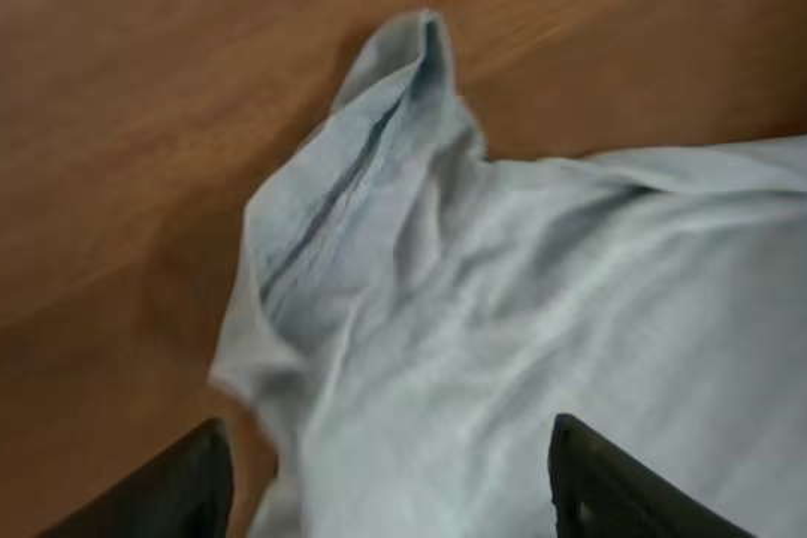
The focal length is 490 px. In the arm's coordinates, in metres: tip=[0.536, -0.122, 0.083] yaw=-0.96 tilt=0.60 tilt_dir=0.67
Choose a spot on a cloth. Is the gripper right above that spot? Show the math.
Cloth: at (626, 289)
Where the gripper would land: (401, 392)
Offset right in the image ≈ 0.085 m
Offset up in the image ≈ 0.039 m
Image right, in the arm's axes = (cos(yaw), sin(yaw)) = (cos(-0.96), sin(-0.96)) = (0.574, -0.819)
Image up, in the arm's axes = (-sin(yaw), cos(yaw)) = (0.819, 0.574)
Move = offset right × image right + offset up × image up = 0.085 × (0.574, -0.819) + 0.039 × (0.819, 0.574) = (0.081, -0.047) m
New position = tip + move = (0.536, -0.122) + (0.081, -0.047) = (0.617, -0.169) m
Length of the move = √(0.081² + (-0.047)²) = 0.094 m
Lined up (within 0.02 m)? 0.094 ≥ 0.02, so no
